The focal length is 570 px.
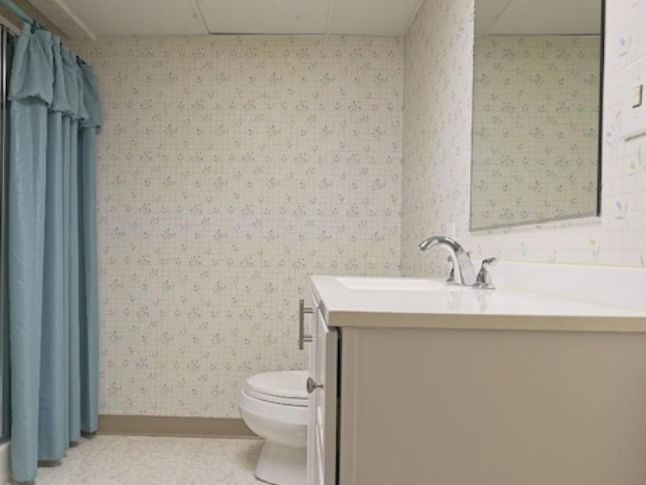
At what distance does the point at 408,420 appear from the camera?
784 mm

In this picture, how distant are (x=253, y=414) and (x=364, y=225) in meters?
1.15

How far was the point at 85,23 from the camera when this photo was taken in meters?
2.77

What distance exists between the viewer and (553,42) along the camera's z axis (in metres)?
1.27

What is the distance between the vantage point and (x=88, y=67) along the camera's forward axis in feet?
9.18

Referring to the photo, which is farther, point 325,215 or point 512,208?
point 325,215

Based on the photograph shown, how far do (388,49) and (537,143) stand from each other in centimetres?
180

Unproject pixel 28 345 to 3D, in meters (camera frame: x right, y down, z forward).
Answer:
(-1.19, 0.42, 2.21)

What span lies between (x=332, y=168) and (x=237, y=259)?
27.0 inches

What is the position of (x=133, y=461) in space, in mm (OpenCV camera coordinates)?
(-872, 1007, 2529)

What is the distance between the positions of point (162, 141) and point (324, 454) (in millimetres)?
2409

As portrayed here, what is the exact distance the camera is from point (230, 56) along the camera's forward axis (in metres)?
2.95

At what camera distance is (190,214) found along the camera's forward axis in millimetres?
2945

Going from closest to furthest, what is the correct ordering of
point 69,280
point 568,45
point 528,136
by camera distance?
point 568,45, point 528,136, point 69,280

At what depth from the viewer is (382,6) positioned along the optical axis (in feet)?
8.62

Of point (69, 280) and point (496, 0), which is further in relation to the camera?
point (69, 280)

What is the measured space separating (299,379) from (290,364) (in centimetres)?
39

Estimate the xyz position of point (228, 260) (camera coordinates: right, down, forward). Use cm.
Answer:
(-50, 10, 295)

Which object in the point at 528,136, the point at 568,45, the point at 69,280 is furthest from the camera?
the point at 69,280

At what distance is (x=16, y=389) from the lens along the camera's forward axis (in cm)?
219

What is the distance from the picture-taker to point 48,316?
2.42 metres

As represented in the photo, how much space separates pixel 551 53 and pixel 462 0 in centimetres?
81

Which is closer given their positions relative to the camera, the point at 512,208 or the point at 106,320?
the point at 512,208
